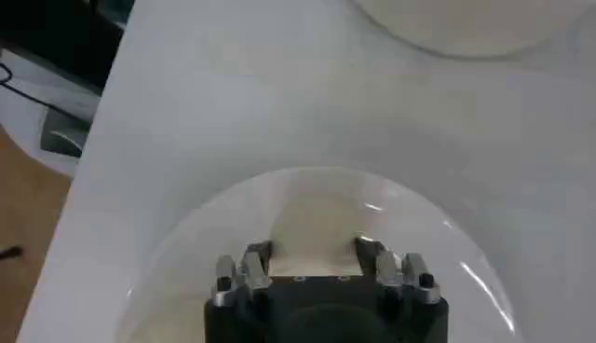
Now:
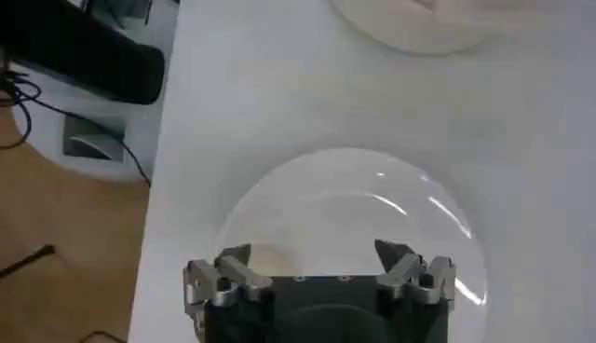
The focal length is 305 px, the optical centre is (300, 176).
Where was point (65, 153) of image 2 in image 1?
[42, 148]
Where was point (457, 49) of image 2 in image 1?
[503, 56]
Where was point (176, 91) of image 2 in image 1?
[123, 75]
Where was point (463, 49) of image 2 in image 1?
[510, 57]
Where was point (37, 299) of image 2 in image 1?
out of view
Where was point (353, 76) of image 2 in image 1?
[359, 78]
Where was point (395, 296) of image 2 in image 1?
on the gripper
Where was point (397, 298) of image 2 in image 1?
on the gripper
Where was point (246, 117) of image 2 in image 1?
[209, 117]
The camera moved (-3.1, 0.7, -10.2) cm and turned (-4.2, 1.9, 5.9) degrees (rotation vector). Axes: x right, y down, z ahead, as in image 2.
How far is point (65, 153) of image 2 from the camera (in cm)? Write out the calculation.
Same point in image 1: (42, 148)
Lens distortion: small
With the camera's turn undone = (42, 148) rotated by (4.2, -1.9, -5.9) degrees = (20, 152)
Shift in x = 20 - 65 = -45 px
Pixels from centre = 20 - 300 = -280 px
Depth = (focal length * move right - pixels from centre * move ahead) / shift = (305 * (-3.1) - (-280) * (-10.2)) / (-45) = (-945.5 - 2856) / (-45) = -3801.5 / (-45) = 84.5 cm
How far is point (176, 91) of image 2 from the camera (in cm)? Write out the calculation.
Same point in image 1: (123, 75)
Lens distortion: small
With the camera's turn undone = (123, 75) rotated by (4.2, -1.9, -5.9) degrees = (93, 68)
Shift in x = 93 - 176 = -83 px
Pixels from centre = 93 - 300 = -207 px
Depth = (focal length * move right - pixels from centre * move ahead) / shift = (305 * (-3.1) - (-207) * (-10.2)) / (-83) = (-945.5 - 2111.4) / (-83) = -3056.9 / (-83) = 36.8 cm
